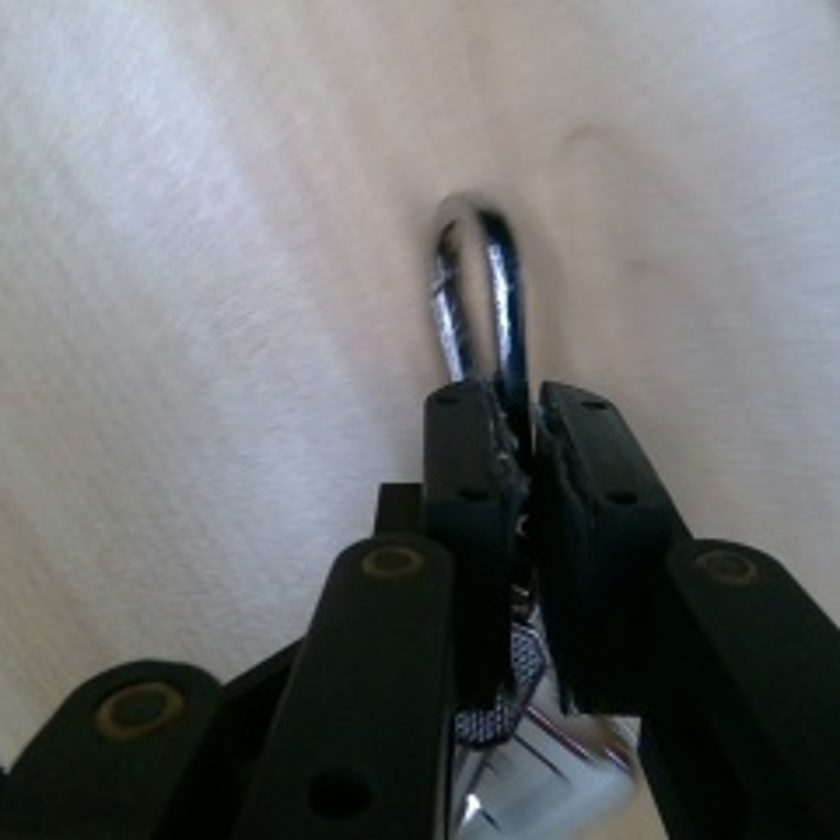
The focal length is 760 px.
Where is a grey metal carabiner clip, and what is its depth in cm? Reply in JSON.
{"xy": [470, 222], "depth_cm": 11.2}
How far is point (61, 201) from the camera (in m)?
0.11
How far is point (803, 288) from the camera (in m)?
0.11
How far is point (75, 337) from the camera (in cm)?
11.8
